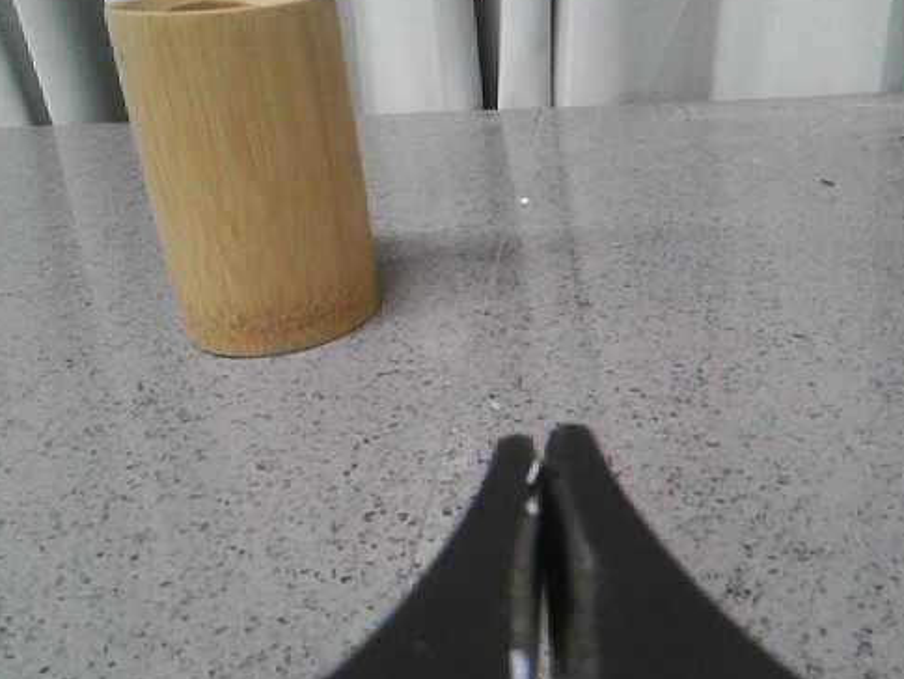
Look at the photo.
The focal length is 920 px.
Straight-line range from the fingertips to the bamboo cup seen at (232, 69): 23 cm.
